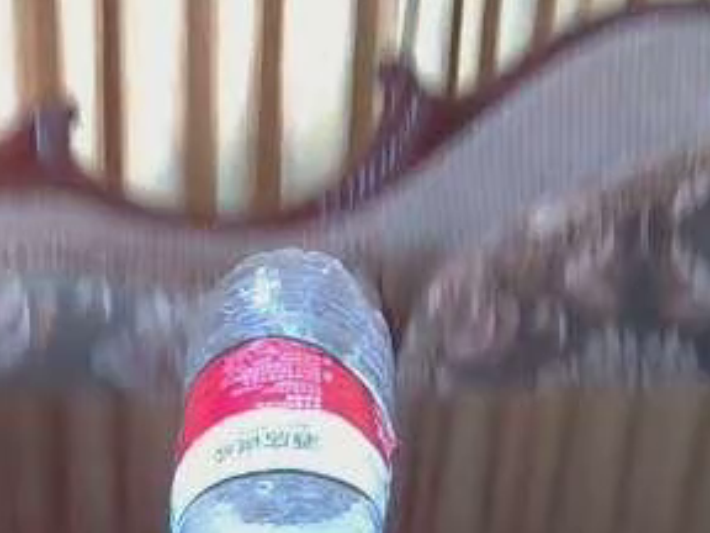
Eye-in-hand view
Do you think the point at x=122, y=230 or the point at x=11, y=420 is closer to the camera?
point at x=11, y=420

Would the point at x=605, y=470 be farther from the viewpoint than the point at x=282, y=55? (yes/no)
no

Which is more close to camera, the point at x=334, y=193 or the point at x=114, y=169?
point at x=334, y=193

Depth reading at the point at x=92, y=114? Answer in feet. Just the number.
6.8

